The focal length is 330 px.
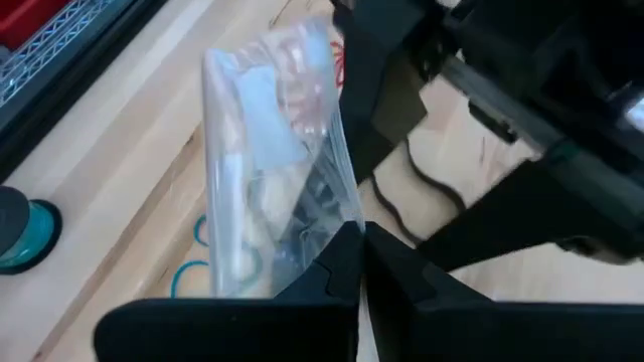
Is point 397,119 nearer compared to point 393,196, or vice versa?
point 397,119

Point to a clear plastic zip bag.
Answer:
[269, 131]

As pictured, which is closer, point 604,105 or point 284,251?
point 604,105

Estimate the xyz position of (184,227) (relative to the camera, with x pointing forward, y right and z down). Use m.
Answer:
(0.279, -0.120, 0.037)

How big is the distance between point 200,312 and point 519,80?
99 millimetres

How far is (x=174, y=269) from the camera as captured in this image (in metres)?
0.27

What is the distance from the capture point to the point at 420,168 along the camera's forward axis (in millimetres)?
284

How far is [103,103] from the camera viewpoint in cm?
34.3

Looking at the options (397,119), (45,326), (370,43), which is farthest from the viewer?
(45,326)

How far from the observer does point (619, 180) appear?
77mm

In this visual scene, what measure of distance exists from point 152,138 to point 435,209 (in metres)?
0.27

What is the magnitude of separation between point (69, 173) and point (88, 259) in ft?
0.31

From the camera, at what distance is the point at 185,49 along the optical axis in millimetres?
365

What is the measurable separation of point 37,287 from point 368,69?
0.32 metres

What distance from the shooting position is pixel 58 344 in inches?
9.77

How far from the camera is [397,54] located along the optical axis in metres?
0.10

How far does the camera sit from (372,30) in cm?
10.1

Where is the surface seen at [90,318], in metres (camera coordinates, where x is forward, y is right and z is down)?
(0.254, -0.185, 0.106)
